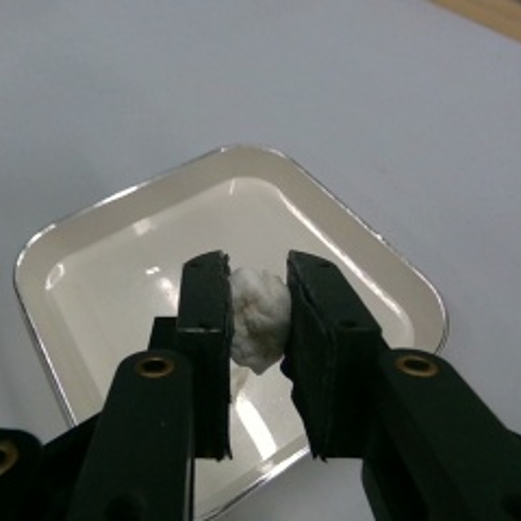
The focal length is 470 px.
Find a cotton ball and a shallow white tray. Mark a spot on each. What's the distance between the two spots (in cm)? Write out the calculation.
Cotton ball: at (261, 298), depth ≈ 9.3 cm
Shallow white tray: at (239, 202), depth ≈ 25.3 cm
Difference across the image ≈ 3.9 cm
Depth difference = 25.3 − 9.3 = 16.0 cm
Straight-line distance = √(difference across the image² + depth difference²) = √(3.9² + 16.0²) = 16.5 cm
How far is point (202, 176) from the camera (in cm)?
25.6
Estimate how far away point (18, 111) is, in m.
0.321
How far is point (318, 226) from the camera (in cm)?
23.7
